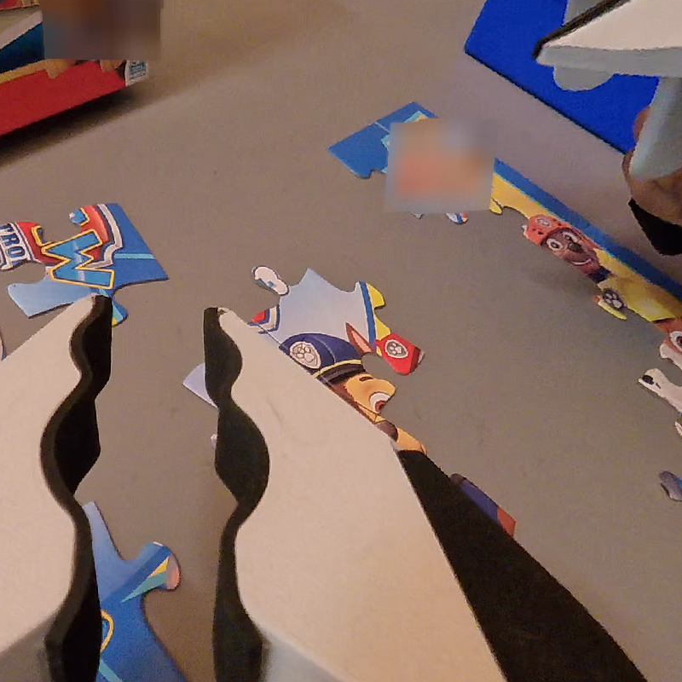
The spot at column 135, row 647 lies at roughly 17 cm from the camera.
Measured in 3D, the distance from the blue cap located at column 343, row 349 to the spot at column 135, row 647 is 14 cm.
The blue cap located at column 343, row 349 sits 27 cm from the camera.
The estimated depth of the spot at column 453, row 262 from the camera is 34 cm.
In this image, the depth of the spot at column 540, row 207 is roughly 40 cm.
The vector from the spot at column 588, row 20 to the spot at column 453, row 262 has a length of 14 cm.
